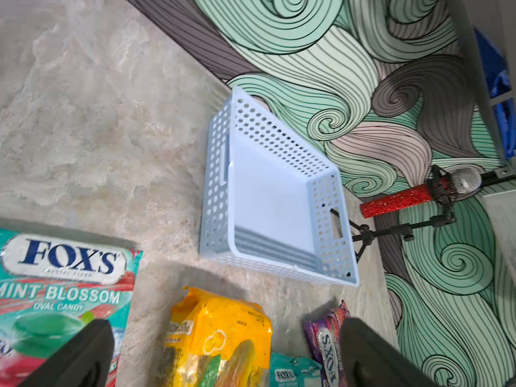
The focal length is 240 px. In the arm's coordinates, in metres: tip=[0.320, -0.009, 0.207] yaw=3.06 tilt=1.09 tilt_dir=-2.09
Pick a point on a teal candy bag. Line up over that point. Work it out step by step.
Teal candy bag: at (40, 283)
Going straight down, the gripper lands at: (97, 325)
Offset right in the picture ≈ -0.058 m
Offset up in the picture ≈ 0.030 m
Picture right, in the arm's axes = (cos(yaw), sin(yaw)) = (cos(3.06), sin(3.06)) = (-0.997, 0.082)
Picture up, in the arm's axes = (-sin(yaw), cos(yaw)) = (-0.082, -0.997)
Move = offset right × picture right + offset up × picture up = -0.058 × (-0.997, 0.082) + 0.030 × (-0.082, -0.997) = (0.055, -0.035) m
Target = tip + move = (0.320, -0.009) + (0.055, -0.035) = (0.375, -0.044) m
Length of the move = √(0.055² + (-0.035)²) = 0.065 m
Already lined up (within 0.02 m)? 0.065 ≥ 0.02, so no
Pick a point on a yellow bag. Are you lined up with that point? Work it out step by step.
Yellow bag: at (219, 336)
Going straight down, the gripper lands at: (97, 325)
Offset right in the picture ≈ 0.116 m
Offset up in the picture ≈ -0.012 m
Picture right, in the arm's axes = (cos(yaw), sin(yaw)) = (cos(3.06), sin(3.06)) = (-0.997, 0.082)
Picture up, in the arm's axes = (-sin(yaw), cos(yaw)) = (-0.082, -0.997)
Move = offset right × picture right + offset up × picture up = 0.116 × (-0.997, 0.082) + (-0.012) × (-0.082, -0.997) = (-0.115, 0.021) m
Target = tip + move = (0.320, -0.009) + (-0.115, 0.021) = (0.205, 0.012) m
Length of the move = √((-0.115)² + 0.021²) = 0.117 m
Lined up (within 0.02 m)? 0.117 ≥ 0.02, so no
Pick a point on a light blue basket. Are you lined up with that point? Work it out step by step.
Light blue basket: at (273, 189)
Going straight down, the gripper lands at: (97, 325)
Offset right in the picture ≈ 0.292 m
Offset up in the picture ≈ 0.237 m
Picture right, in the arm's axes = (cos(yaw), sin(yaw)) = (cos(3.06), sin(3.06)) = (-0.997, 0.082)
Picture up, in the arm's axes = (-sin(yaw), cos(yaw)) = (-0.082, -0.997)
Move = offset right × picture right + offset up × picture up = 0.292 × (-0.997, 0.082) + 0.237 × (-0.082, -0.997) = (-0.311, -0.212) m
Target = tip + move = (0.320, -0.009) + (-0.311, -0.212) = (0.009, -0.221) m
Length of the move = √((-0.311)² + (-0.212)²) = 0.376 m
Lined up (within 0.02 m)? 0.376 ≥ 0.02, so no
